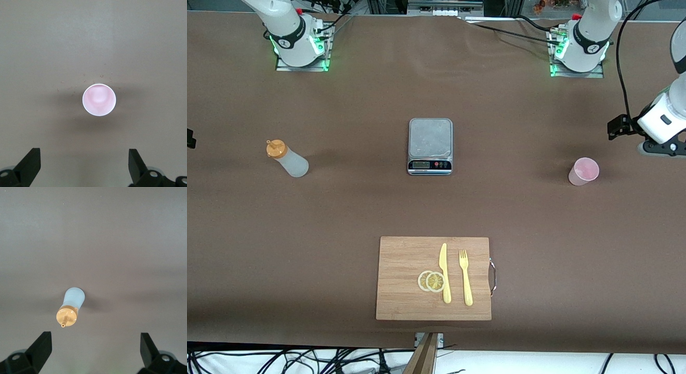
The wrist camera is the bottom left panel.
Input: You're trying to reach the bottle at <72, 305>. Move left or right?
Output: left
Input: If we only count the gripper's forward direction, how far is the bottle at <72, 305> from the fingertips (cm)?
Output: 25cm
